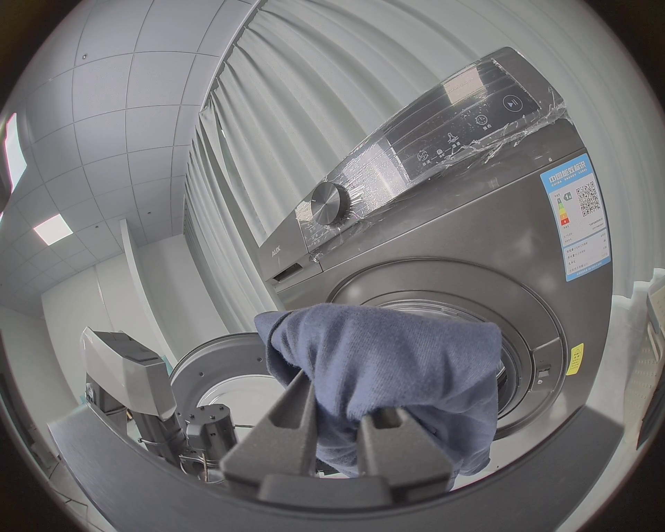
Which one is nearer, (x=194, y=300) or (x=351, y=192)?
(x=351, y=192)

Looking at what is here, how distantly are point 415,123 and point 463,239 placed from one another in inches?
5.13

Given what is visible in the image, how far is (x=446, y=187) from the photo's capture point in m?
0.151

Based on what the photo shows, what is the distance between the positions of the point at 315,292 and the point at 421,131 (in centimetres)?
30.6

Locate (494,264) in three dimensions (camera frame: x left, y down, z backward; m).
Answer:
(-0.167, 0.000, -0.148)

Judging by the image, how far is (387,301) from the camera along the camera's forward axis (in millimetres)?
261

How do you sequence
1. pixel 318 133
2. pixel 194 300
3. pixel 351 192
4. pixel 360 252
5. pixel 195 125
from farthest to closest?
pixel 194 300, pixel 195 125, pixel 318 133, pixel 360 252, pixel 351 192

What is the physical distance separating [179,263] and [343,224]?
181.53 inches

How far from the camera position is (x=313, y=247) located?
0.287 m

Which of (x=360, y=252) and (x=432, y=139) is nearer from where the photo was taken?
(x=432, y=139)

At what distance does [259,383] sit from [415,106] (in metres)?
0.507

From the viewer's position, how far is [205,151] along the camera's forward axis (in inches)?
52.83

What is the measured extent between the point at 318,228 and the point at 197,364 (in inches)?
14.23

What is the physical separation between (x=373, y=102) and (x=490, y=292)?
79.8 cm

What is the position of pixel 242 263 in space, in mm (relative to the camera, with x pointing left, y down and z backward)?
(777, -11, -1443)

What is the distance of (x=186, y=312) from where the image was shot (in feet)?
10.033

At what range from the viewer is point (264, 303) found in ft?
4.785

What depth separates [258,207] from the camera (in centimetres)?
122.5

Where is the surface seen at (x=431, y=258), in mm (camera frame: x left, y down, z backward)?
(-113, -7, -193)

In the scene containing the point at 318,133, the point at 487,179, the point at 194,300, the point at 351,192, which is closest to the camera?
the point at 487,179

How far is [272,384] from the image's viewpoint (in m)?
0.320

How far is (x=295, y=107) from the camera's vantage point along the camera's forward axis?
82.9 centimetres

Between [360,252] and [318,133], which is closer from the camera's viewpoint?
[360,252]
